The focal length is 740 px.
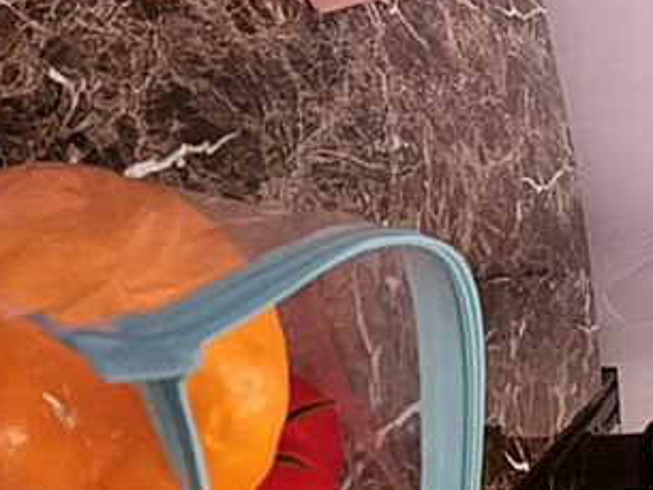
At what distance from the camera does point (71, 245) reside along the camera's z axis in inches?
4.48

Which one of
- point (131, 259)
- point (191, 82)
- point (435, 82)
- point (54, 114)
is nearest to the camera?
point (131, 259)

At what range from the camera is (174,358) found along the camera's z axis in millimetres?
78

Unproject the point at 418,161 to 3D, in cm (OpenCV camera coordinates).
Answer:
(5.4, -4.8, 42.9)

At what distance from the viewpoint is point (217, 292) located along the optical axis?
9.0 cm

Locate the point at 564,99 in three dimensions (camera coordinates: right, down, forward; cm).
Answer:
(28.5, -16.5, 83.0)

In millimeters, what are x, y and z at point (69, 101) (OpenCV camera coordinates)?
(-82, -46, 223)

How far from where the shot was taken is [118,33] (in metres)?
0.244

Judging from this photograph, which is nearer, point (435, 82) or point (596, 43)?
point (435, 82)

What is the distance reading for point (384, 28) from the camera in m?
0.417

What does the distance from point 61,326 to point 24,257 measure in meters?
0.018

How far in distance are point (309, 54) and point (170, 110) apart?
10.5cm

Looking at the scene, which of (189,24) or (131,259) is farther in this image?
(189,24)

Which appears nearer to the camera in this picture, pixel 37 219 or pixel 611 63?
pixel 37 219

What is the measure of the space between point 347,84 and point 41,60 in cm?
18.8

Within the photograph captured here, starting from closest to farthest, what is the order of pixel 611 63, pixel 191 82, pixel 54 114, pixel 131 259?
pixel 131 259 → pixel 54 114 → pixel 191 82 → pixel 611 63

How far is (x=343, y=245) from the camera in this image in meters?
0.098

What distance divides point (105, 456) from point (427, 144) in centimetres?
35.6

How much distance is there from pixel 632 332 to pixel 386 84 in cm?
55.1

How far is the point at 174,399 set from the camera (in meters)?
0.080

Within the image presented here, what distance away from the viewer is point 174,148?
0.859 ft

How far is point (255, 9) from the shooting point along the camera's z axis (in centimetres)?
31.3
